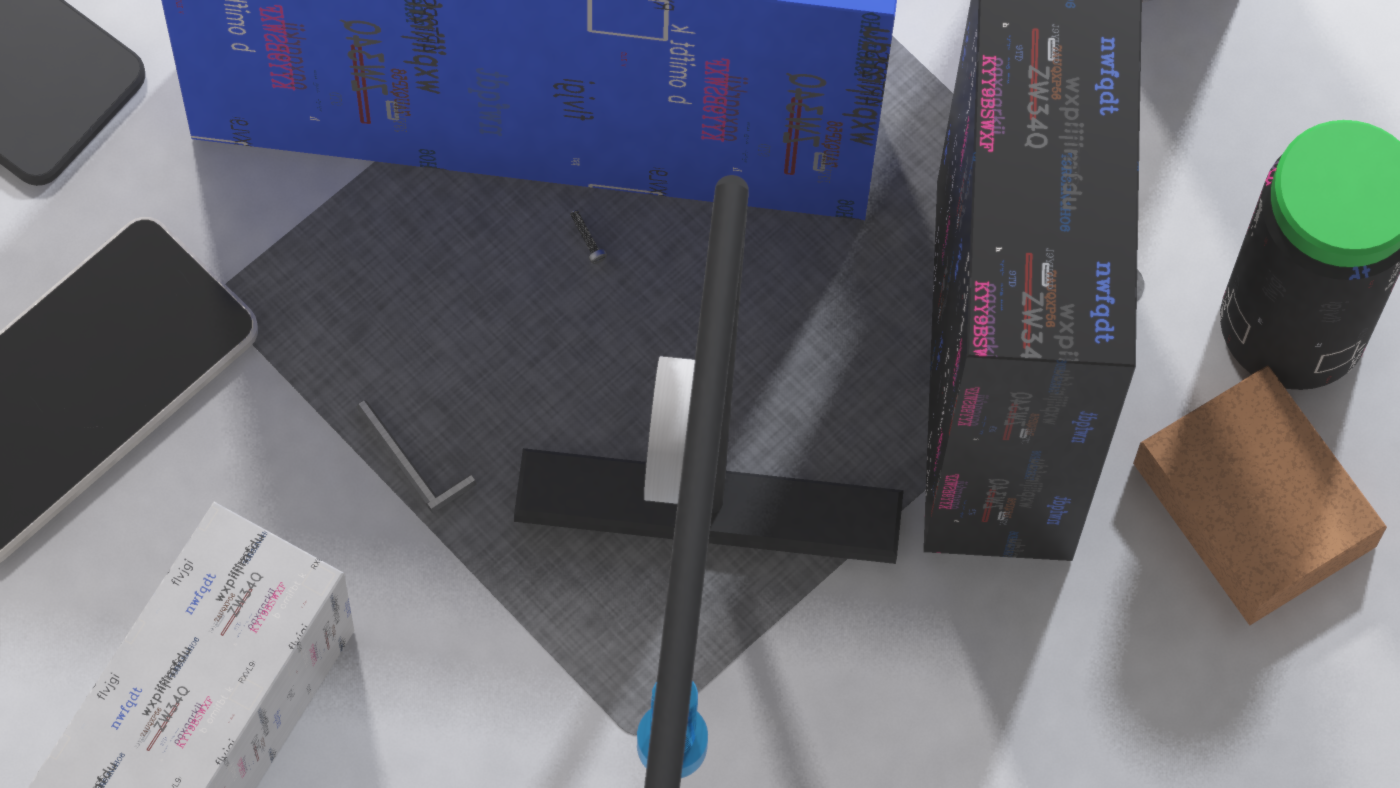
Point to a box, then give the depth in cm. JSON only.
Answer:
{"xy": [1033, 274], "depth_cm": 151.4}

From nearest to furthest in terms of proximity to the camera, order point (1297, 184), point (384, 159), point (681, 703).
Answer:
1. point (681, 703)
2. point (1297, 184)
3. point (384, 159)

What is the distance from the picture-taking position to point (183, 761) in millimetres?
1586

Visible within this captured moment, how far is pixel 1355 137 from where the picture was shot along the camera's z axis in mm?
1620

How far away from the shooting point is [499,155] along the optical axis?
5.714 ft

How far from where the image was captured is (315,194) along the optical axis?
175.8cm

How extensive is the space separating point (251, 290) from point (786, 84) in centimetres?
25.8

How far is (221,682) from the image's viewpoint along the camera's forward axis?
1.599 metres

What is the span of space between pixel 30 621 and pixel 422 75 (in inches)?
10.92

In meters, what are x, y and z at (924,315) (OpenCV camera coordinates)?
(0.096, -0.034, 1.743)

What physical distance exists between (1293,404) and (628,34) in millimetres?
324

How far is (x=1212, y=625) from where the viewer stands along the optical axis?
169.5cm

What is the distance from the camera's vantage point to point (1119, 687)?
1.684 metres

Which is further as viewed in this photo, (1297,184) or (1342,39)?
(1342,39)

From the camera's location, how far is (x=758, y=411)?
1.725 meters

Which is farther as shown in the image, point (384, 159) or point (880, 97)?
point (384, 159)

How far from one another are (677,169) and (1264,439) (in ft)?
0.893

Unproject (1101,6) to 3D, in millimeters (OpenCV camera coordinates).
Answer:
(153, -148, 1556)
